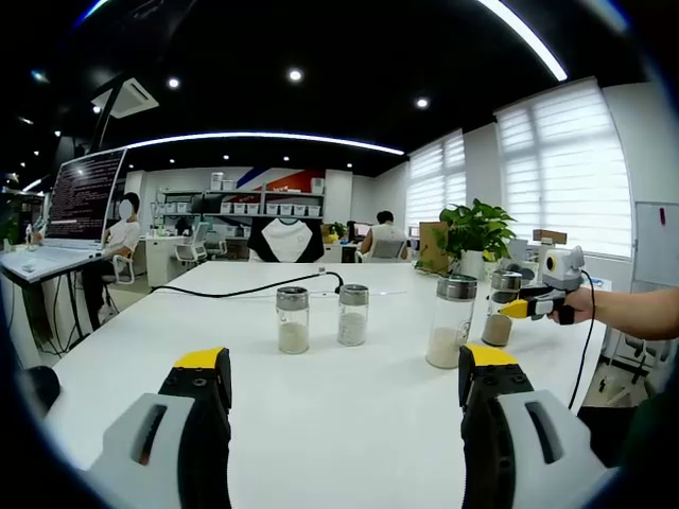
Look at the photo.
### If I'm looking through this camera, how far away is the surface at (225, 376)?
0.3 feet.

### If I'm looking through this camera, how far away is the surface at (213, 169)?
14.7 feet.

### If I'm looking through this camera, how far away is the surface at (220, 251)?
11.8 feet.

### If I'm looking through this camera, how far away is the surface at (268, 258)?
4.1 feet.

